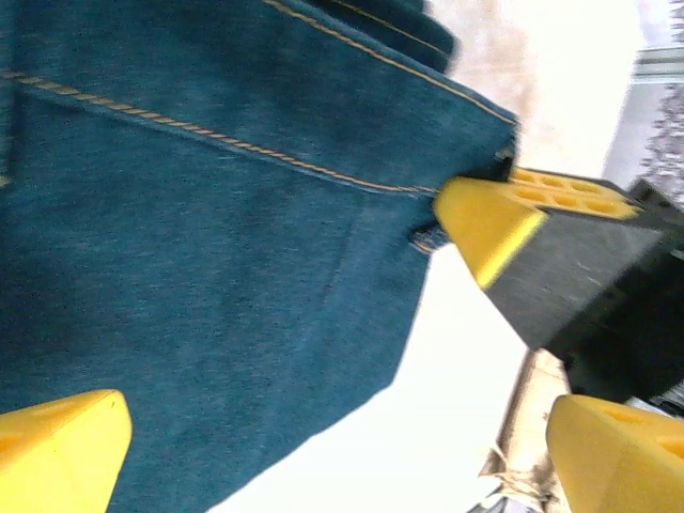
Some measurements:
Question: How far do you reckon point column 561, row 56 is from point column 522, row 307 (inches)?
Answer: ~14.5 in.

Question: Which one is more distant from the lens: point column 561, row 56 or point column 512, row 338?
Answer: Point column 512, row 338.

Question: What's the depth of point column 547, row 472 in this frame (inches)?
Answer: ~21.2 in.

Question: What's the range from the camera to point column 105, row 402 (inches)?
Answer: ~3.4 in.

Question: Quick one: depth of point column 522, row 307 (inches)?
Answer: ~6.0 in.

